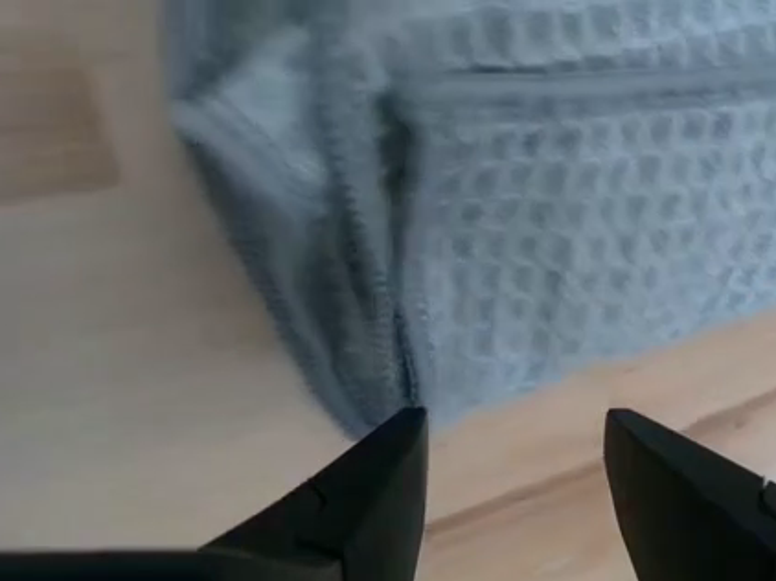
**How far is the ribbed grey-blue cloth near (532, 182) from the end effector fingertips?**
48 millimeters

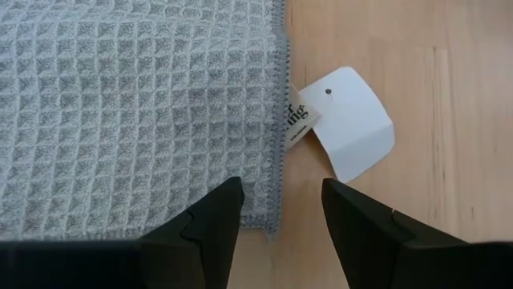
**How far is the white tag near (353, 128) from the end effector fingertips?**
44 millimeters

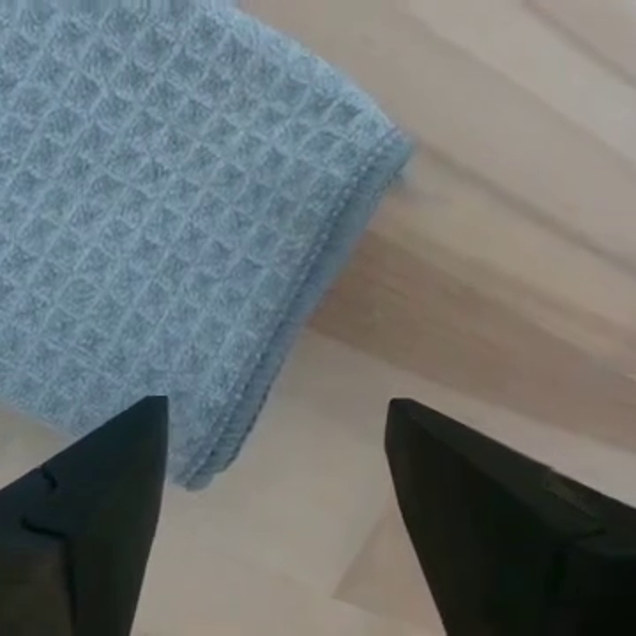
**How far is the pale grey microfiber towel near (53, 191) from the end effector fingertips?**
70 millimeters

